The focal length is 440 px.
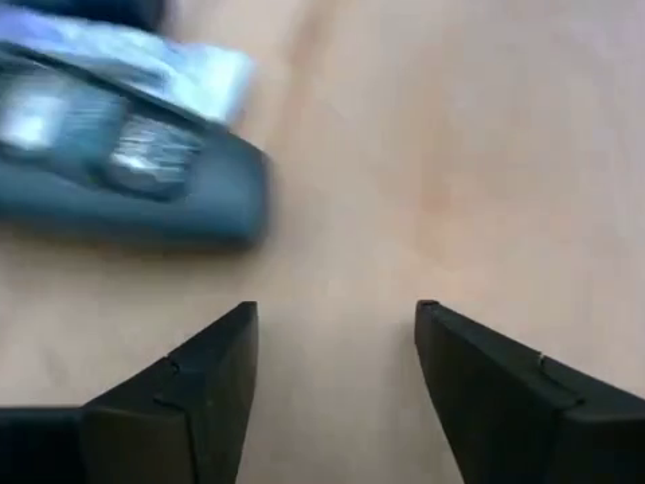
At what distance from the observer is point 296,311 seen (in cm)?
11.2

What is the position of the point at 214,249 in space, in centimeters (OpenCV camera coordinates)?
(-3.0, 0.2, 11.9)

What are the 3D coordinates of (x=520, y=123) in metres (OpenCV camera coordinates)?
(0.070, -0.042, 0.158)

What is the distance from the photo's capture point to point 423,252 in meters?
0.124

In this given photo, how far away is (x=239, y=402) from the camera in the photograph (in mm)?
82

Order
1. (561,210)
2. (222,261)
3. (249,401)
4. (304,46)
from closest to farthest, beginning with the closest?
1. (249,401)
2. (222,261)
3. (561,210)
4. (304,46)

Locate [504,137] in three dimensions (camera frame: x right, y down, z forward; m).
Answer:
(0.062, -0.036, 0.153)

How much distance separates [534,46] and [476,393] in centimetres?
15.8

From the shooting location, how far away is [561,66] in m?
0.175

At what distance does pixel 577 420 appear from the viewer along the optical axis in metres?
0.056

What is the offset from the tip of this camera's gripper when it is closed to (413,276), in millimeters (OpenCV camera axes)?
(22, -10, 11)

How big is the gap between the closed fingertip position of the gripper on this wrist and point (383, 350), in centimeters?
1.5

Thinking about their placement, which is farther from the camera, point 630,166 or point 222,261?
point 630,166

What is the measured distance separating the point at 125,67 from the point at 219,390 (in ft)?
0.352

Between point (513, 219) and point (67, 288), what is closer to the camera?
point (67, 288)

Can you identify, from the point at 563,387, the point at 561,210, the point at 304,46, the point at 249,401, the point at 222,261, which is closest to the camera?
the point at 563,387

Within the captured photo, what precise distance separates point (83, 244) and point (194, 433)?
0.080m

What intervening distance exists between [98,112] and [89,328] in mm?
53

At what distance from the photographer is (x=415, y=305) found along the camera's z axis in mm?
117

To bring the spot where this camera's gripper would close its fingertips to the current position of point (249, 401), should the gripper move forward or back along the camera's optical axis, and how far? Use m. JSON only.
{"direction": "back", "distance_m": 0.018}

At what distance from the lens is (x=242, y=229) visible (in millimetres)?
107

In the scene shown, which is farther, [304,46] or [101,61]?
[304,46]

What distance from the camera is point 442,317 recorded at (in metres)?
0.095

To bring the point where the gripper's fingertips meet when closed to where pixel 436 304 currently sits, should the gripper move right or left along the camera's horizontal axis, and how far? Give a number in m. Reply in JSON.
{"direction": "right", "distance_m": 0.024}

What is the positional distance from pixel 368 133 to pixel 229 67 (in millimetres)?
52

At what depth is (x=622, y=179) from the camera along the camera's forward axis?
0.488ft

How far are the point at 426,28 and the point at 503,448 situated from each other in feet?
0.533
